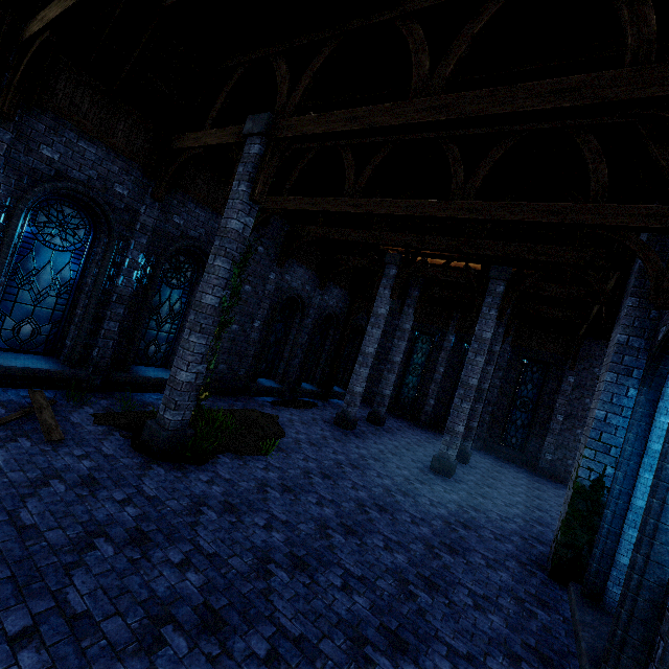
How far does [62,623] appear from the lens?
2.96 metres

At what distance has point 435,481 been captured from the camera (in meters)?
10.2

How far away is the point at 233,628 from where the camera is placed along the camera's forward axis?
342 centimetres

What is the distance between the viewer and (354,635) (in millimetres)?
3799

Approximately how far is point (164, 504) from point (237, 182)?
19.5ft

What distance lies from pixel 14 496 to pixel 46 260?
5.69 metres

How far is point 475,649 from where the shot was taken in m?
4.13

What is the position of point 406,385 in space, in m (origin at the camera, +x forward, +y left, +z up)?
(20.78, -4.45, -3.15)

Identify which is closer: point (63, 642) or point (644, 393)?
point (63, 642)

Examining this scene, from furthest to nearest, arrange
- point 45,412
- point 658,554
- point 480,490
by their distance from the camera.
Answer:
1. point 480,490
2. point 45,412
3. point 658,554

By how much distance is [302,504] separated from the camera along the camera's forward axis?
635 cm

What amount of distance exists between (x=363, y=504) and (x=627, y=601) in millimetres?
4484

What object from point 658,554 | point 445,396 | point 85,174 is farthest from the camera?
point 445,396

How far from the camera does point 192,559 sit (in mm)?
4156

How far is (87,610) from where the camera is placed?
3.14 metres

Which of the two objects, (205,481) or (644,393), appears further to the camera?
(205,481)

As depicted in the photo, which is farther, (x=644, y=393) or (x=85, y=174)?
(x=85, y=174)

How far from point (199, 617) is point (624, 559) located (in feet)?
18.4

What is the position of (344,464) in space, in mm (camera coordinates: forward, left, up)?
(9195, -273, -3578)

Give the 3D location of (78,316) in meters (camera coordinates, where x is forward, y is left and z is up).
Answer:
(8.09, 6.18, 0.44)

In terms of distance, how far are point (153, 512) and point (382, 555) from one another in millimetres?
3618

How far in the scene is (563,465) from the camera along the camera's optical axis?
15.8 m

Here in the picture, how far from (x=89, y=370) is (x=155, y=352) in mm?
1969
